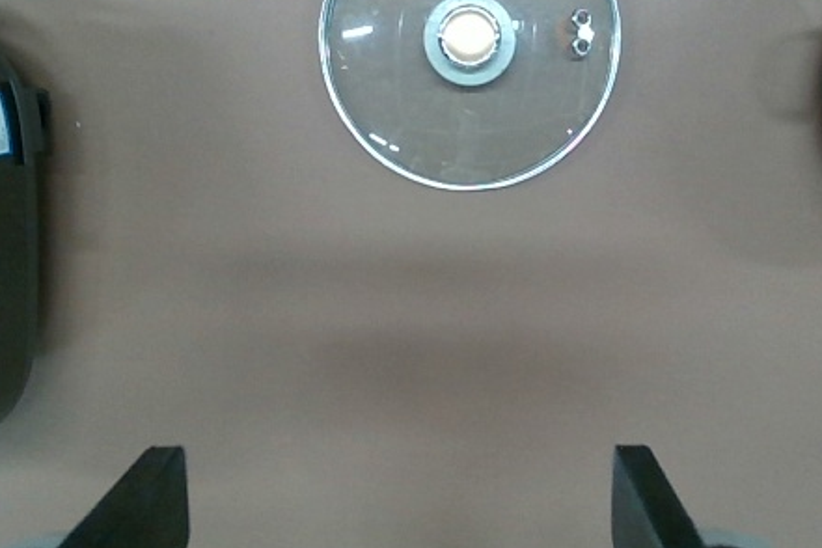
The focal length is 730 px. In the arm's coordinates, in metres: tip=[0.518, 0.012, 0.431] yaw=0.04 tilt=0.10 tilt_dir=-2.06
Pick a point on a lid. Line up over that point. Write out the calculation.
Lid: pixel (468, 41)
Where the gripper would land: (460, 174)
Gap right in the picture ≈ 0.008 m
Gap up in the picture ≈ 0.106 m
Picture right, in the arm's axes = (cos(yaw), sin(yaw)) = (cos(0.04), sin(0.04)) = (0.999, 0.040)
Picture up, in the arm's axes = (-sin(yaw), cos(yaw)) = (-0.040, 0.999)
Move = gap right × picture right + gap up × picture up = 0.008 × (0.999, 0.040) + 0.106 × (-0.040, 0.999) = (0.004, 0.106) m
Goal = tip + move = (0.518, 0.012) + (0.004, 0.106) = (0.522, 0.118) m
Distance to move = √(0.004² + 0.106²) = 0.106 m
Lined up to begin with (within 0.02 m)? 0.106 ≥ 0.02, so no
